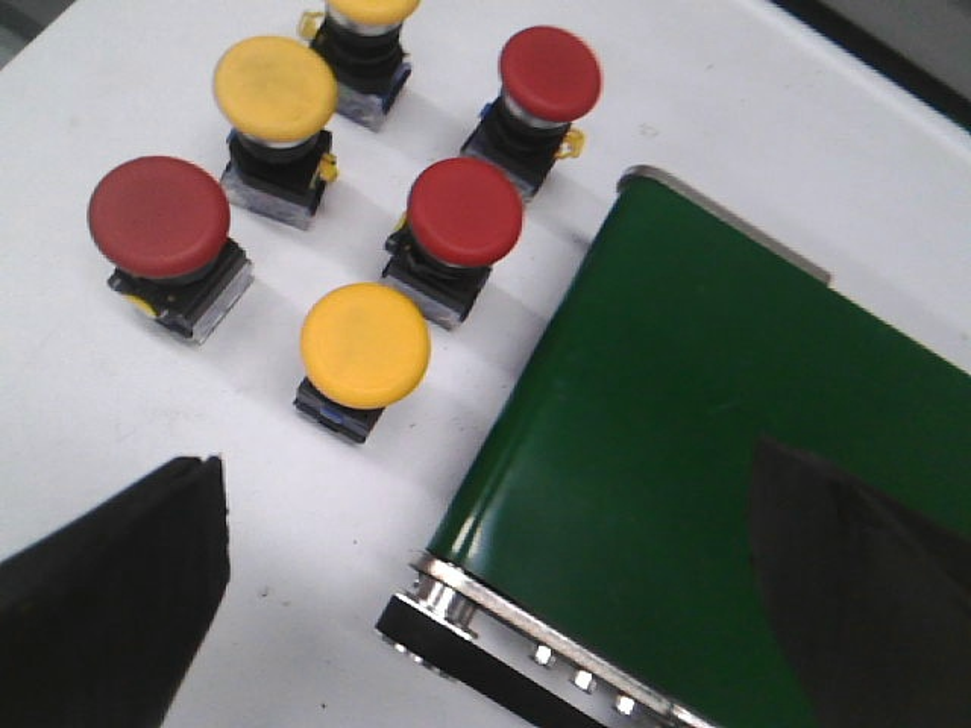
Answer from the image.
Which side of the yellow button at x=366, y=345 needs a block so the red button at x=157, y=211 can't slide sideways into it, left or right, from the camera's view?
left
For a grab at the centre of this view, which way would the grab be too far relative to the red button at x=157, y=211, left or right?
right
